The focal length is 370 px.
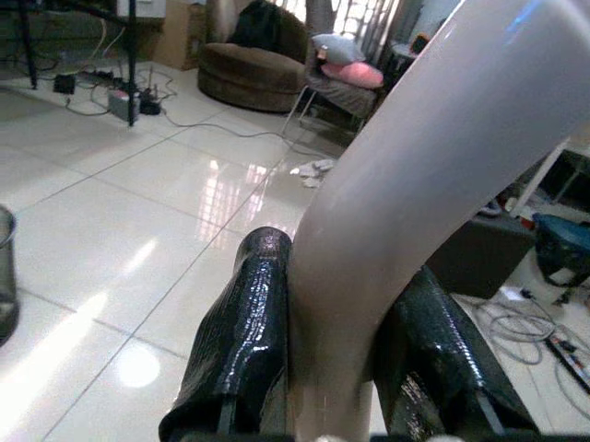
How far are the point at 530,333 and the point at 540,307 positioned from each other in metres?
0.17

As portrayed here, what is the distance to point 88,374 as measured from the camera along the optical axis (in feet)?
2.39

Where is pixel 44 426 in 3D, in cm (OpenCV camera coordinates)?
(-42.4, 35.7, 64.0)

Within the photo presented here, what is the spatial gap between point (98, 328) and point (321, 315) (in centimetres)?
89.3

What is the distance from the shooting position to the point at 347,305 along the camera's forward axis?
0.205 feet

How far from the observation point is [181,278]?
0.99 meters

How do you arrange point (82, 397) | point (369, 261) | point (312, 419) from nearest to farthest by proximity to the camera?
point (369, 261) → point (312, 419) → point (82, 397)

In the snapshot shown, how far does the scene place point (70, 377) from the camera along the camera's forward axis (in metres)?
0.72

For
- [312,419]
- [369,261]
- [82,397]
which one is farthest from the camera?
[82,397]

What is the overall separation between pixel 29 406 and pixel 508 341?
1222mm

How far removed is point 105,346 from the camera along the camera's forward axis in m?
0.78

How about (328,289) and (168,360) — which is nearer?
(328,289)

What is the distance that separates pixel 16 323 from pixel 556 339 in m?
1.49

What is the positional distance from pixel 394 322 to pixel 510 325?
137.2cm

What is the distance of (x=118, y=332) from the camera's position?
817 millimetres

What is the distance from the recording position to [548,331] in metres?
1.22

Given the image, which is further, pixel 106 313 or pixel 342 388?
pixel 106 313

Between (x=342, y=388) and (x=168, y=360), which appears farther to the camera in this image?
(x=168, y=360)

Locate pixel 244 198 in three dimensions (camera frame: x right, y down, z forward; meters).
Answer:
(-0.187, -0.074, 1.437)

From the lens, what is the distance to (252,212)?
136.7cm

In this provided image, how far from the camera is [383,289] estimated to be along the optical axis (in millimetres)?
62

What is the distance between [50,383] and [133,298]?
0.24 meters

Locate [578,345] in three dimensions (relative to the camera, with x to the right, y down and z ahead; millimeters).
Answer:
(922, 414, 1203)
